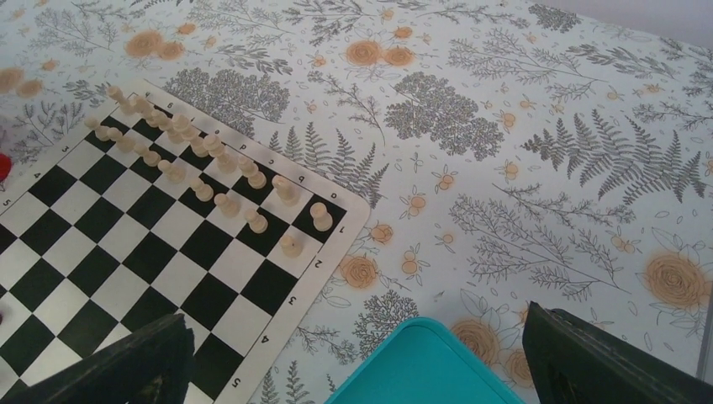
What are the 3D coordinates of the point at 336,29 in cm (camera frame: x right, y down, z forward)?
(-2.6, -21.2, 43.6)

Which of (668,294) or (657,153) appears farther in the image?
(657,153)

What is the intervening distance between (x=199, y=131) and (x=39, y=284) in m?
0.202

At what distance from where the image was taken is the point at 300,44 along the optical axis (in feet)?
1.411

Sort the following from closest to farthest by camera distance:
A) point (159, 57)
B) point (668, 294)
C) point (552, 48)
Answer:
point (668, 294) < point (552, 48) < point (159, 57)

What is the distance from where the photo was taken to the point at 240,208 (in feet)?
1.123

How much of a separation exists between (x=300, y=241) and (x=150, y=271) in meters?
0.138

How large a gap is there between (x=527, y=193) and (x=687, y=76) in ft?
0.735

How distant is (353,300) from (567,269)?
0.588 ft

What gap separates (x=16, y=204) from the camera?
36.3cm

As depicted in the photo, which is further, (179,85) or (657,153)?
(179,85)

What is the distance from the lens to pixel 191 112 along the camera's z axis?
0.396m

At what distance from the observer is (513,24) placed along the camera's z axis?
41.7 centimetres

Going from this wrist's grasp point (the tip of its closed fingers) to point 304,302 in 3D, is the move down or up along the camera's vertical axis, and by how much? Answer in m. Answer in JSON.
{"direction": "down", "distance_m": 0.047}

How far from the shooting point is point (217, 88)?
1.345 feet

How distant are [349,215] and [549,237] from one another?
6.90 inches

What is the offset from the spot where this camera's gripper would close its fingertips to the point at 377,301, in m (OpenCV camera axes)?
(0.014, 0.046, 0.203)

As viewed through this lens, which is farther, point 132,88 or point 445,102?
point 132,88

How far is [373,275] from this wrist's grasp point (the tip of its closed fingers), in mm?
214

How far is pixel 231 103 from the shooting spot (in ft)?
1.311

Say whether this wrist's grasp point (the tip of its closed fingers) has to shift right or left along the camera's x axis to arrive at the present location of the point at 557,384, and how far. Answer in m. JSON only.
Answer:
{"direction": "right", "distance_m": 0.047}

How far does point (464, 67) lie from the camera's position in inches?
15.57

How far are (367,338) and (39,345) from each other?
27.7 centimetres

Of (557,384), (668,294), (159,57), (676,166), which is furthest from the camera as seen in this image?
(159,57)

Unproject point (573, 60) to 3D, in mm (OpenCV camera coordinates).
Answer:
(234, -157, 389)

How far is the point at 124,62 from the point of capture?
0.440m

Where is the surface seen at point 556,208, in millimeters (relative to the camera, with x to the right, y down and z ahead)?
(176, 3, 320)
